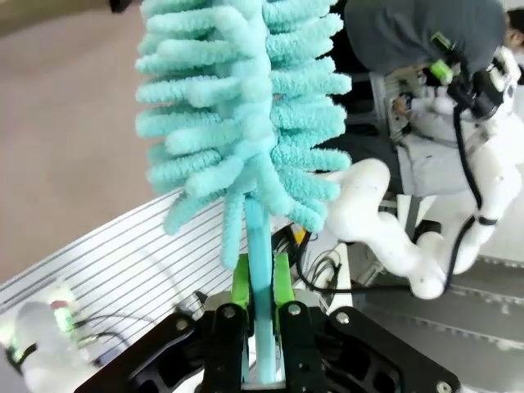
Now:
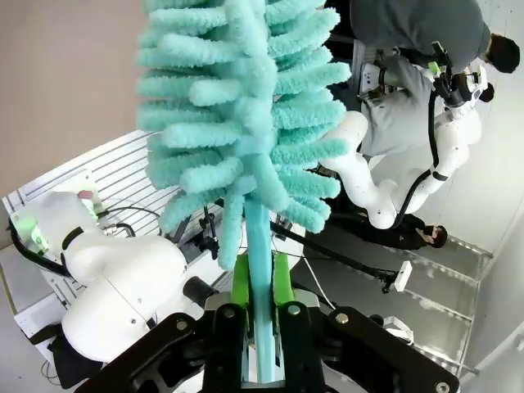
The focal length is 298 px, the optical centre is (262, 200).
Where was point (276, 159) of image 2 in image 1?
moved
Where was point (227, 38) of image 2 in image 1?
moved
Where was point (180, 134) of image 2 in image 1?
moved
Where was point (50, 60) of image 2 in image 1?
out of view
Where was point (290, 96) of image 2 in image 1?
moved
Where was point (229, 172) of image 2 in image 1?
moved
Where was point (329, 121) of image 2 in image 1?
moved
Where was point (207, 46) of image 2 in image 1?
moved
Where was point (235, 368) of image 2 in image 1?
on the gripper
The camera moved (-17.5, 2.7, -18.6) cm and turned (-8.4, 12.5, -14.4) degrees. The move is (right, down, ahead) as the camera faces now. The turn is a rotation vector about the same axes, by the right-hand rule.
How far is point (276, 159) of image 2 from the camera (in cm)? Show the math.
Same point in image 1: it moved, so can't triangulate
Depth by eye ≈ 11.2 cm
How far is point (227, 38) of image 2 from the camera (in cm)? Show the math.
Same point in image 1: it moved, so can't triangulate
Depth by eye ≈ 8.9 cm
